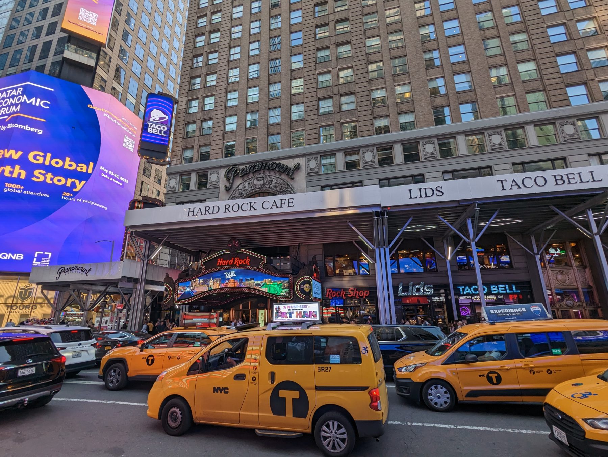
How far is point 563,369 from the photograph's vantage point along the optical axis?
22.1 feet

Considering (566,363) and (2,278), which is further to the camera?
(2,278)

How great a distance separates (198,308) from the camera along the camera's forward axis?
25078 mm

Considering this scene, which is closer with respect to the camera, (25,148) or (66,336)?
(66,336)

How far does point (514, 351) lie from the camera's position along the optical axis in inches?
278

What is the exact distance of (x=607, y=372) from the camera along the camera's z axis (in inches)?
203

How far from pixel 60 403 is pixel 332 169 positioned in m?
21.7

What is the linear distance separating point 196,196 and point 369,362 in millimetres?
25435

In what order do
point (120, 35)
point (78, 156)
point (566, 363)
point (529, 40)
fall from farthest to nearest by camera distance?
1. point (120, 35)
2. point (78, 156)
3. point (529, 40)
4. point (566, 363)

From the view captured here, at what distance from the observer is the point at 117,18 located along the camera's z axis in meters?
48.4

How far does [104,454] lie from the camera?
505 centimetres

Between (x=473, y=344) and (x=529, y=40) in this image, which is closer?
(x=473, y=344)

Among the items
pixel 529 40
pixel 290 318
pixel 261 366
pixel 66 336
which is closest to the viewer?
pixel 261 366

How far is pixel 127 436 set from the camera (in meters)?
5.77

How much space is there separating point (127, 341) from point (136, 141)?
42.3 meters

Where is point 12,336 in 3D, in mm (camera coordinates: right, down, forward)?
(-6905, 2559, 7188)

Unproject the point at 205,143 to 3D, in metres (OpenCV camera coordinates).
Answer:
(-9.69, -8.34, 29.77)

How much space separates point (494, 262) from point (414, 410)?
62.0ft

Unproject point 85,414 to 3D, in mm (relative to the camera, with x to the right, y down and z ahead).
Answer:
(-5079, 4322, 7051)

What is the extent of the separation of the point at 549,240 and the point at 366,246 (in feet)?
38.1

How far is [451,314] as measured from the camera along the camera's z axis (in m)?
21.8

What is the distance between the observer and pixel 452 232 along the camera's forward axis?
2094 cm

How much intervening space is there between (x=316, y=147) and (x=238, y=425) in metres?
22.9
